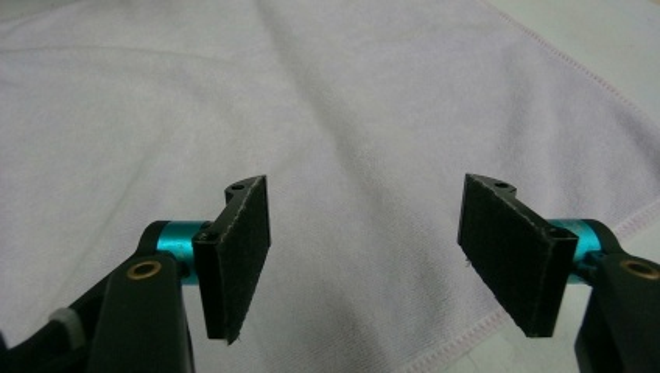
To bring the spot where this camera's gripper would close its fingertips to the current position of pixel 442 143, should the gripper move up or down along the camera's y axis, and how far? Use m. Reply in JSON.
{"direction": "up", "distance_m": 0.029}

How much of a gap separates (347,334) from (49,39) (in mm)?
305

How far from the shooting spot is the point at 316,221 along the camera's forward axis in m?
0.16

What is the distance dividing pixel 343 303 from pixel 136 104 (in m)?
0.18

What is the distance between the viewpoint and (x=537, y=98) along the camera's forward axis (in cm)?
19.8

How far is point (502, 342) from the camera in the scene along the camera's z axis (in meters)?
0.13

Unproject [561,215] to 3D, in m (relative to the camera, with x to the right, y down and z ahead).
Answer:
(0.110, 0.014, 0.159)

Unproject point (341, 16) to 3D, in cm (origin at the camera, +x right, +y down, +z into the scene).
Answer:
(0.9, -12.6, 24.9)

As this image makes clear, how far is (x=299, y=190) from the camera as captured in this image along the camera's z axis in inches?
6.51

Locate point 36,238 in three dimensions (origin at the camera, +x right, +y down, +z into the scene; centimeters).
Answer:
(-14.4, 2.6, 16.5)

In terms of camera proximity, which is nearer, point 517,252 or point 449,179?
point 517,252

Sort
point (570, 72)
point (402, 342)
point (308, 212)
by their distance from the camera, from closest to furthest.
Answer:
1. point (402, 342)
2. point (308, 212)
3. point (570, 72)

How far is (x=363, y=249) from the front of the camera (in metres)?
0.15

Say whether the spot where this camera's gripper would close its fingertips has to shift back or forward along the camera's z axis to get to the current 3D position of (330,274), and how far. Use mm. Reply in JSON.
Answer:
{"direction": "forward", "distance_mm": 30}

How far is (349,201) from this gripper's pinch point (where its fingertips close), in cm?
4.8

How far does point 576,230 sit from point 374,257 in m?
0.08

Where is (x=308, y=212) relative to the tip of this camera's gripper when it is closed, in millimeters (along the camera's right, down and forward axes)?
(-18, 6, 46)

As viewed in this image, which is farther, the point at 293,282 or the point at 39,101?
the point at 39,101

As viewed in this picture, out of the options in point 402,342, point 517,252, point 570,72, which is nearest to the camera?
point 517,252

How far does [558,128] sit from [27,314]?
10.82 inches

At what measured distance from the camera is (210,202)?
0.542ft

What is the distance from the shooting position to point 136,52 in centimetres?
23.9

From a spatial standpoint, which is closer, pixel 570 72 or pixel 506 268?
pixel 506 268

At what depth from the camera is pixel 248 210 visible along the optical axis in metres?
0.09

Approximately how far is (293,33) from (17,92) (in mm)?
189

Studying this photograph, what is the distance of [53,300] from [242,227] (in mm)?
128

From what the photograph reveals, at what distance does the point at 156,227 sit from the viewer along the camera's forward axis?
0.08 m
